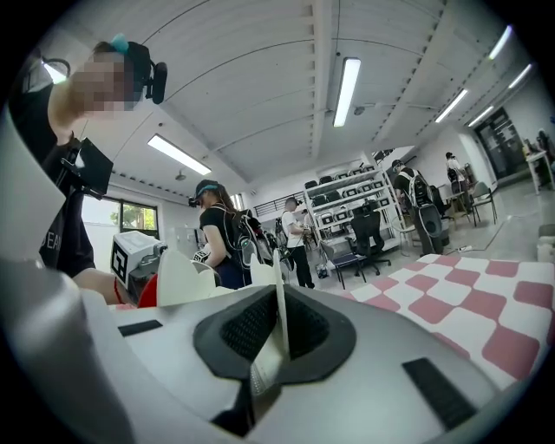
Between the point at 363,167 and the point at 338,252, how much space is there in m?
2.133

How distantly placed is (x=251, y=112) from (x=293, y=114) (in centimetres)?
72.1

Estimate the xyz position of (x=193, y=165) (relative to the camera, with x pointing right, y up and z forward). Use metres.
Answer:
(-1.421, 0.920, 1.864)

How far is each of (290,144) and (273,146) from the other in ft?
1.316

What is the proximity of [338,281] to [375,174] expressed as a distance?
278.9 centimetres

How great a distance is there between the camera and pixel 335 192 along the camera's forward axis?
2.734m

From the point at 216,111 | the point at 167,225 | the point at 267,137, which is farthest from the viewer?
the point at 167,225

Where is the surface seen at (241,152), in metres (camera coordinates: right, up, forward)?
(-0.782, 1.419, 2.490)

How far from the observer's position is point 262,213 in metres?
4.854

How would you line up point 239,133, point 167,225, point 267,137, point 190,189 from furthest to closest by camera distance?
point 190,189
point 167,225
point 267,137
point 239,133

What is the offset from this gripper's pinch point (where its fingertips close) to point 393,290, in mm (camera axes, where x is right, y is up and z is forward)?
(316, -138, 155)

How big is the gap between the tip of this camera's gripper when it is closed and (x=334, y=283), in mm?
2461

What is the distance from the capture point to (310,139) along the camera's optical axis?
2617 mm

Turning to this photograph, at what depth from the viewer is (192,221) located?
3.534 metres

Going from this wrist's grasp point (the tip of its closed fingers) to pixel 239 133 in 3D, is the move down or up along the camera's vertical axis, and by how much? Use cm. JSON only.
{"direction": "up", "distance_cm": 157.0}

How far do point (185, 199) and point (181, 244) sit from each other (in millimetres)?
1587

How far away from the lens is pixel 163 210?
262.5 centimetres

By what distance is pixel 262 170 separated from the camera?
3414 millimetres

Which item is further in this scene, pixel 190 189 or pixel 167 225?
pixel 190 189

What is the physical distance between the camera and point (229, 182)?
11.510 feet

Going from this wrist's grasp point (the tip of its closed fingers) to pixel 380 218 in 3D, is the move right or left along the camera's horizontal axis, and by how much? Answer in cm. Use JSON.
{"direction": "right", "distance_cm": 167.0}

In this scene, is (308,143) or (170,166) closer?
(170,166)

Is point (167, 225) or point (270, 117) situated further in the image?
point (167, 225)

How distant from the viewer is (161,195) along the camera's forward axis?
8.417ft

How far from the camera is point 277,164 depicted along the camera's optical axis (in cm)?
333.6

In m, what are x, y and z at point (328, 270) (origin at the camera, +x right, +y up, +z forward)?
(0.997, -1.013, 2.478)

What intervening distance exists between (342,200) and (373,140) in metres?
2.430
